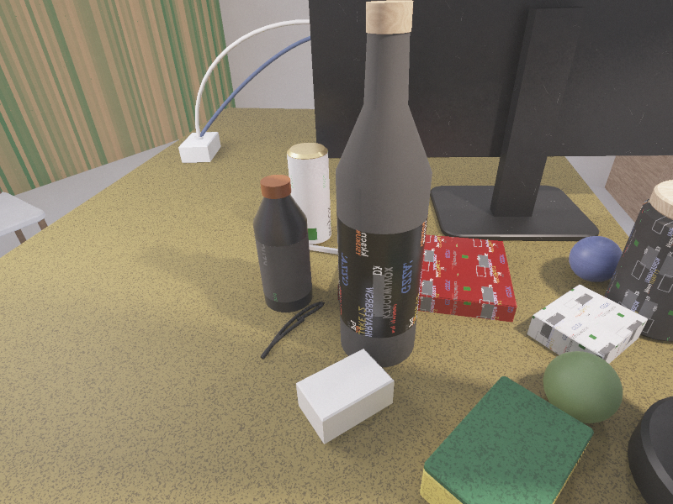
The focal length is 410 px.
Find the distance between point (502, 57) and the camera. roughly 0.526m
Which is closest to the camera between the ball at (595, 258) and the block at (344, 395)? the block
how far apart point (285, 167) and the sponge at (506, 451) roughly 0.670m
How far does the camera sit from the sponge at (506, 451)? roughly 0.283m
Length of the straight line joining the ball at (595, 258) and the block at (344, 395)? roughly 0.335m
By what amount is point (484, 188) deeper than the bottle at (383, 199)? roughly 0.405m
